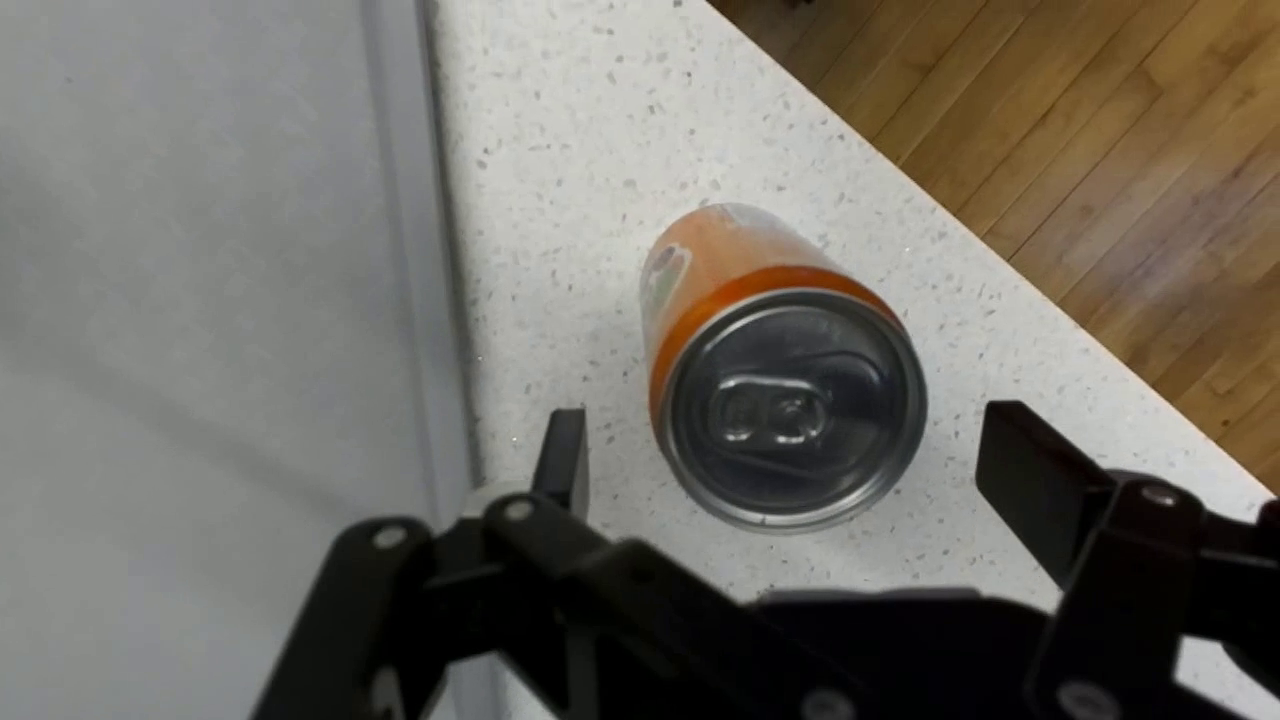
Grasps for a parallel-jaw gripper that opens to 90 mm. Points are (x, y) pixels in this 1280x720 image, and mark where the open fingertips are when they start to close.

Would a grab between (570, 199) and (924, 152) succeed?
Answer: No

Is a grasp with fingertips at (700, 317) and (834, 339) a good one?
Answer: No

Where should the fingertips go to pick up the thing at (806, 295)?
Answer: [[623, 438], [908, 279]]

